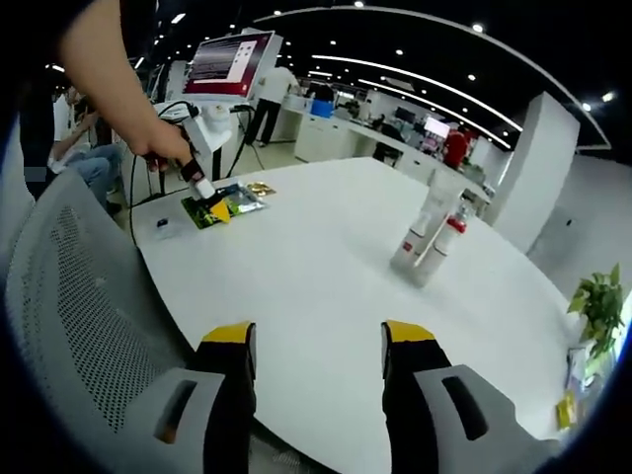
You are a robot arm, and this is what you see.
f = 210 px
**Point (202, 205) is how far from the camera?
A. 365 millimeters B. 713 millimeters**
A

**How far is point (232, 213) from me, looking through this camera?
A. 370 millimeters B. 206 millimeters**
A

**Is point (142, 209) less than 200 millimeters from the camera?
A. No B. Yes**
A

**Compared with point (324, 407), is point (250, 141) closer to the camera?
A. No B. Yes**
A

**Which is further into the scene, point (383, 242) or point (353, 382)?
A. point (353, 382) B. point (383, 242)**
B

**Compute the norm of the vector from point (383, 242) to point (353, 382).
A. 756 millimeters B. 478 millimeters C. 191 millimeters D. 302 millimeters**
D

